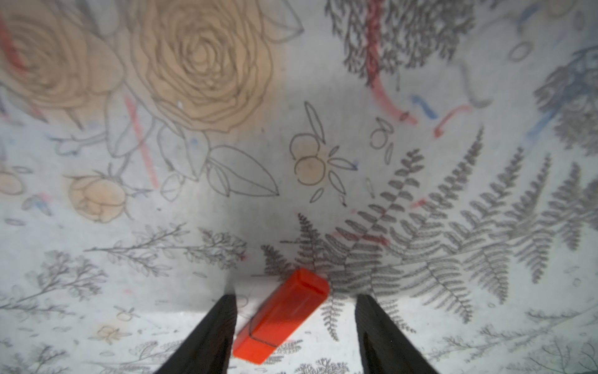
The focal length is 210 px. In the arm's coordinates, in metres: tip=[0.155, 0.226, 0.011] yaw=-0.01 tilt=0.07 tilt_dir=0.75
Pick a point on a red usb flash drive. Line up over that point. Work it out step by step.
Red usb flash drive: at (297, 298)
Going straight down, the gripper lands at: (297, 306)
Gap right in the picture ~ 0.000 m
Gap up in the picture ~ 0.010 m
Picture right, in the arm's axes = (cos(yaw), sin(yaw)) = (cos(-0.01), sin(-0.01)) = (1.000, -0.010)
Picture up, in the arm's axes = (-sin(yaw), cos(yaw)) = (0.010, 1.000)
Move = gap right * picture right + gap up * picture up = 0.000 * (1.000, -0.010) + 0.010 * (0.010, 1.000) = (0.000, 0.010) m
Goal = tip + move = (0.155, 0.226) + (0.000, 0.010) = (0.155, 0.236) m
Distance to move = sqrt(0.000**2 + 0.010**2) = 0.010 m
Already lined up (within 0.02 m)? 0.010 < 0.02, so yes
